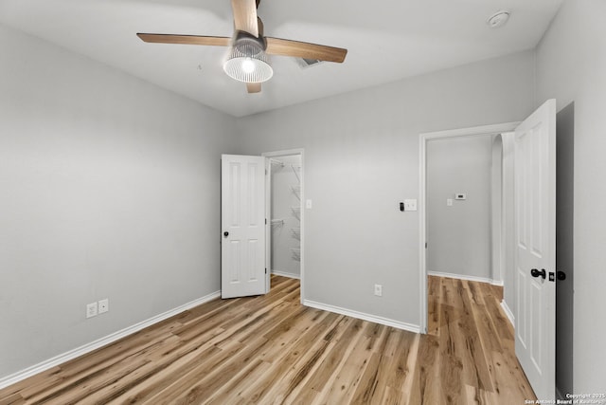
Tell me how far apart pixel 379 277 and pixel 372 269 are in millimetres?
106

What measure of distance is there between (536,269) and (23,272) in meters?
3.71

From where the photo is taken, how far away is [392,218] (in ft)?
9.03

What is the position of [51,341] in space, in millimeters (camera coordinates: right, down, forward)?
(-2070, 1146, 2068)

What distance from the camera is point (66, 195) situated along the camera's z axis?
2.16 m

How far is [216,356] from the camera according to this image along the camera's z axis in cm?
222

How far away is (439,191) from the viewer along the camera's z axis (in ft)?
14.9

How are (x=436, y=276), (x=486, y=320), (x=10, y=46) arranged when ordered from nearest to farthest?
(x=10, y=46) < (x=486, y=320) < (x=436, y=276)

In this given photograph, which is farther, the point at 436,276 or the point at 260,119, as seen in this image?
the point at 436,276

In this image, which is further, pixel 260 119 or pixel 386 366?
pixel 260 119

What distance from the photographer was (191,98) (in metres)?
3.20

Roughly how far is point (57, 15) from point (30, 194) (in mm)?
1335

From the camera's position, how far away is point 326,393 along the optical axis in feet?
5.88

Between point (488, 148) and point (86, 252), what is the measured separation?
5.51 m

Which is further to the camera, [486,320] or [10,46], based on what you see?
[486,320]

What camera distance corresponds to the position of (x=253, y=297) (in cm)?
360

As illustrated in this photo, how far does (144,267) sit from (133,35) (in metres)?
2.20

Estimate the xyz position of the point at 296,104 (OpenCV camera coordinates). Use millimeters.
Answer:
(-83, -1314, 3385)

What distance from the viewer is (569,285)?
160 centimetres

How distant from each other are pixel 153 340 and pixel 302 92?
312 centimetres

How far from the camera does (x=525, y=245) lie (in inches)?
75.4

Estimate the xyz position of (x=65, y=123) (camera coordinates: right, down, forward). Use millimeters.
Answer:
(-2036, -675, 2156)

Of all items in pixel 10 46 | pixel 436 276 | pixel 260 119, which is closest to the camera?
pixel 10 46
